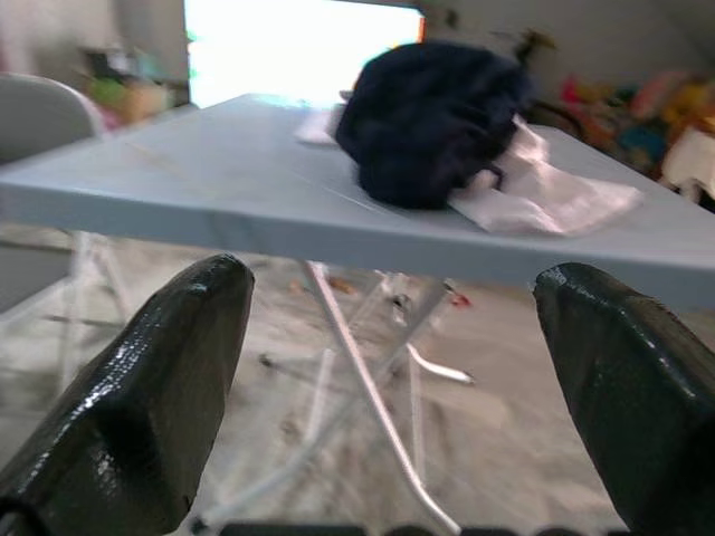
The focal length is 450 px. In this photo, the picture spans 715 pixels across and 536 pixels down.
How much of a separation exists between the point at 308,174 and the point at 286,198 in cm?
7.1

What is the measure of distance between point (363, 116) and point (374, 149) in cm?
3.6

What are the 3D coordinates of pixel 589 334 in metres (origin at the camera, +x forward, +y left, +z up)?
(0.080, -0.041, -0.012)

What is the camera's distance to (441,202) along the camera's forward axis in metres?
0.42

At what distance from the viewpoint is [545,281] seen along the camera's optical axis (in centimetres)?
9.9

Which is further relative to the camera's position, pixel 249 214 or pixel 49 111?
pixel 49 111

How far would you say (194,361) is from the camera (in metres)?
0.07

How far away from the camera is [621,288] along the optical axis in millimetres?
79

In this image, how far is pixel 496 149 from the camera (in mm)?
431

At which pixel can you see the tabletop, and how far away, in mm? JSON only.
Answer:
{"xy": [180, 178], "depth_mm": 414}

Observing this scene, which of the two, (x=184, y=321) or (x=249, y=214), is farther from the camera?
(x=249, y=214)

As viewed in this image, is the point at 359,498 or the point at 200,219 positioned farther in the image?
the point at 359,498

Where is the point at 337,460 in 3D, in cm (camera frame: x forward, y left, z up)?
(104.3, 4.3, -45.1)

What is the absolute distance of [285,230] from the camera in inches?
15.52

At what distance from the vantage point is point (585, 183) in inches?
16.30

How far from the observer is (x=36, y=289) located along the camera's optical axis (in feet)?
2.65

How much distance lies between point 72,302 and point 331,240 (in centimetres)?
70.9

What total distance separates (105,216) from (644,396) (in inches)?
17.42
